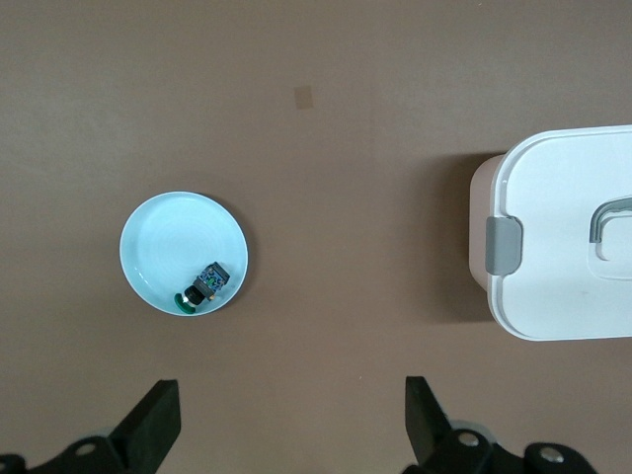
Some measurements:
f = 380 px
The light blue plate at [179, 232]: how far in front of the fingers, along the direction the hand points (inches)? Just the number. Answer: 15.8
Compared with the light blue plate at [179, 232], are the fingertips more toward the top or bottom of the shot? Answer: bottom
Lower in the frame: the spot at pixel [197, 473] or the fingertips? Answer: the spot at pixel [197, 473]
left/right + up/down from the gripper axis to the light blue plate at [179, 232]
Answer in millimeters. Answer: 196 left, then 40 up
